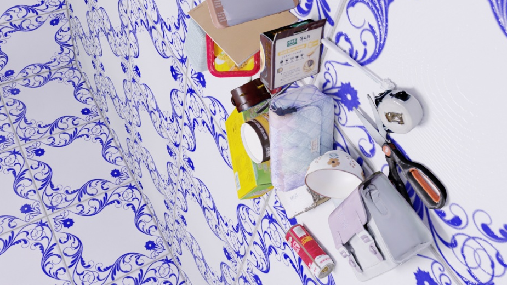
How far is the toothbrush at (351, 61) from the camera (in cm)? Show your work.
Edge pixels: (321, 41), (393, 89)
Physical size across the line of sight ≈ 14.7 cm
Apparent size = √((393 − 321)² + (89 − 41)²) = 87 px
Focal length ≈ 500 px
Depth = focal length × physical size / apparent size = 500 × 14.7 / 87 = 84.5 cm
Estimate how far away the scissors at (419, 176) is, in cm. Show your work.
Edge pixels: (380, 92), (440, 209)
Physical size across the line of sight ≈ 22.1 cm
Apparent size = √((440 − 380)² + (209 − 92)²) = 131 px
Depth = focal length × physical size / apparent size = 500 × 22.1 / 131 = 84.4 cm
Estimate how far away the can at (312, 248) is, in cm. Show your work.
Edge pixels: (290, 228), (329, 274)
Physical size across the line of sight ≈ 14.5 cm
Apparent size = √((329 − 290)² + (274 − 228)²) = 60 px
Depth = focal length × physical size / apparent size = 500 × 14.5 / 60 = 120.8 cm
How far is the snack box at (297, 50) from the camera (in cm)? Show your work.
Edge pixels: (325, 19), (268, 90)
Physical size across the line of sight ≈ 16.7 cm
Apparent size = √((325 − 268)² + (90 − 19)²) = 91 px
Depth = focal length × physical size / apparent size = 500 × 16.7 / 91 = 91.8 cm
